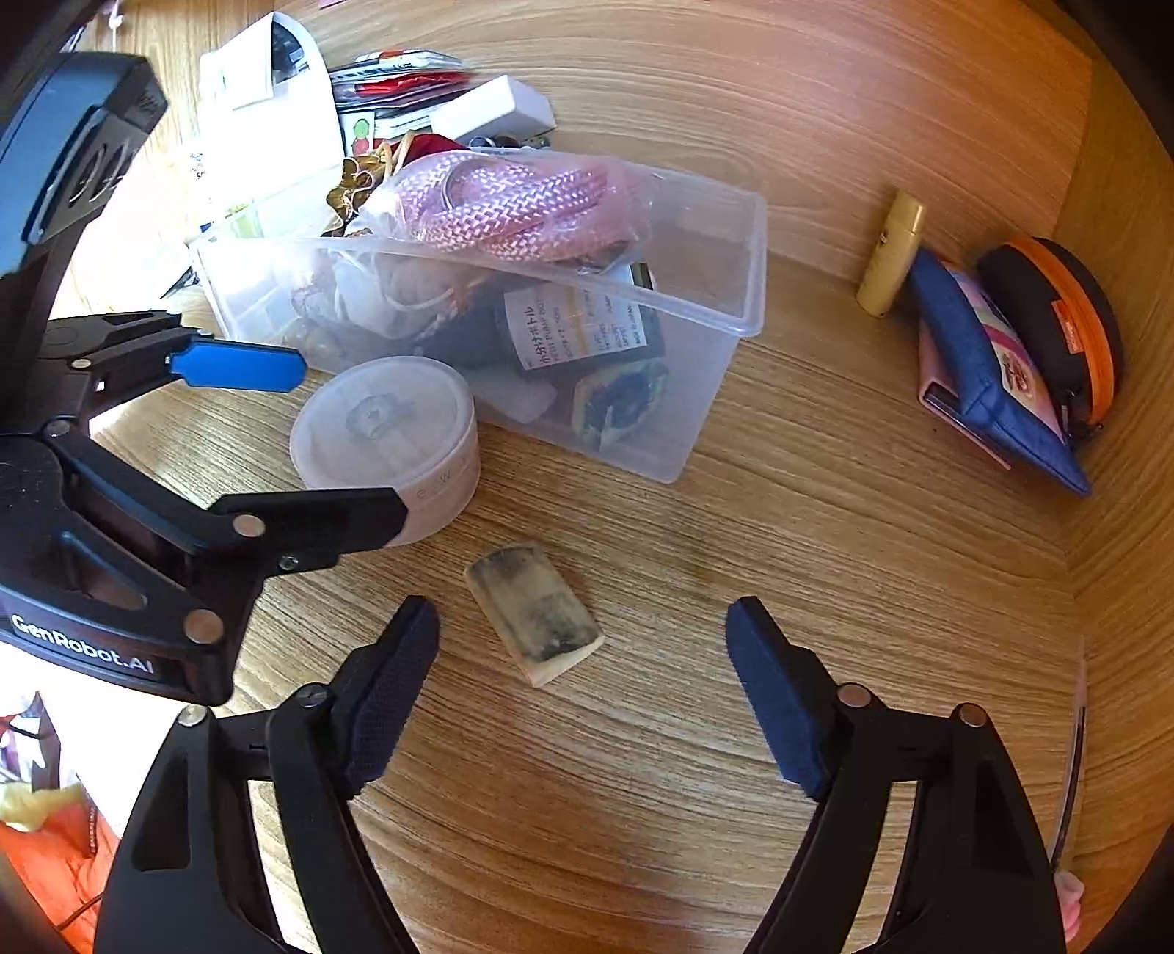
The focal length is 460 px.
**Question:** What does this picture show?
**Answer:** Black robot grippers reach over a wooden surface holding a dirty cream block, a round white container, a clear plastic box of odds and ends, a gold tube and some small pouches.

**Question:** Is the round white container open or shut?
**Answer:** The round white container is shut.

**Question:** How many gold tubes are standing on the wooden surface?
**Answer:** Just one.

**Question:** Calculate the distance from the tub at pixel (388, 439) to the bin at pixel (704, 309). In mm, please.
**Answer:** around 99 mm

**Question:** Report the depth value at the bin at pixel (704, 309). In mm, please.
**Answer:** around 104 mm

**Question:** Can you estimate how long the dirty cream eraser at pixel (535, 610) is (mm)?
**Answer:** around 41 mm

